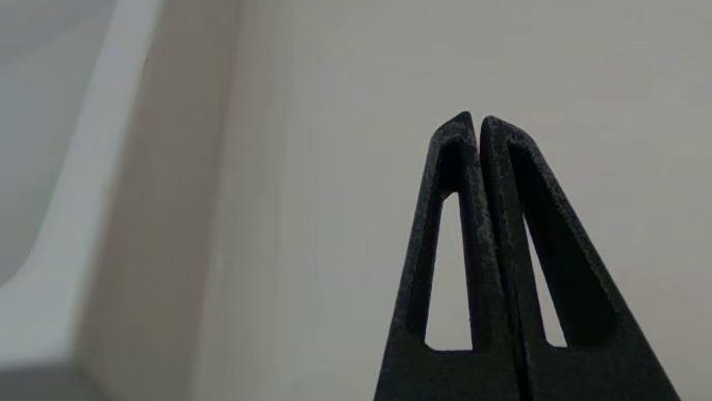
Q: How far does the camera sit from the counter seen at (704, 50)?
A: Roughly 0.246 meters.
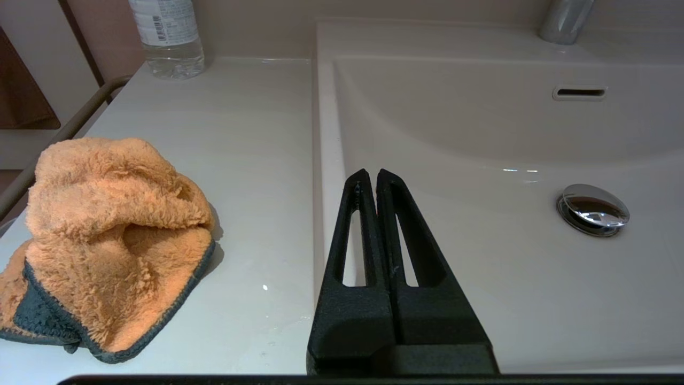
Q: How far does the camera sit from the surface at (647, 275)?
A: Roughly 0.300 meters.
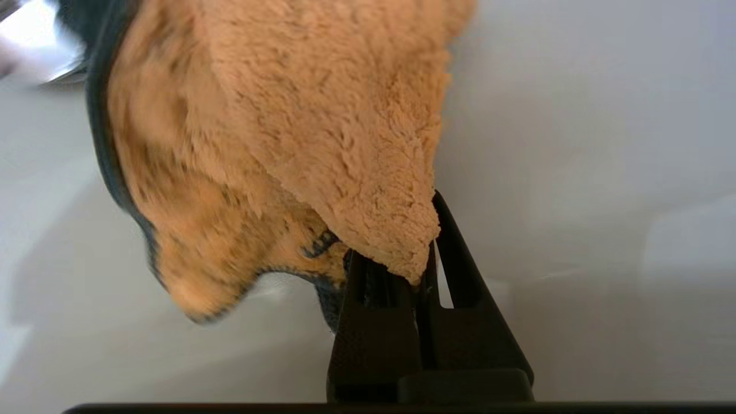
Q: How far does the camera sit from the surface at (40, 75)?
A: Roughly 0.131 meters.
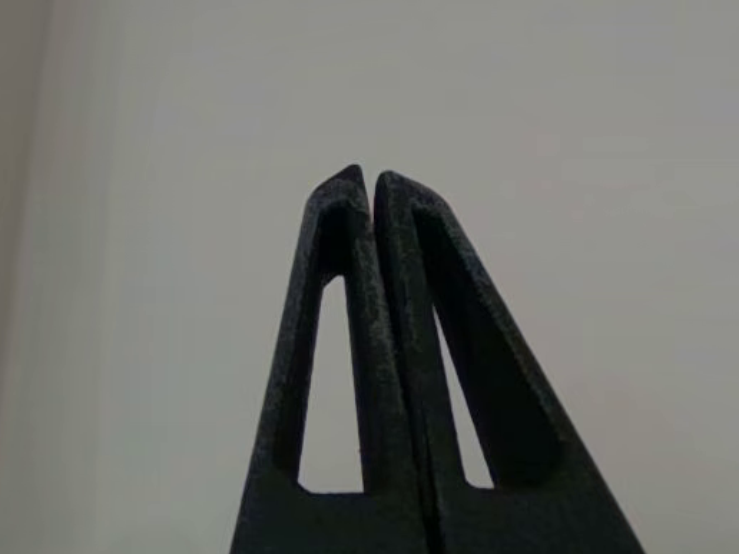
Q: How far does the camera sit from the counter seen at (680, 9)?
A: Roughly 0.286 meters.
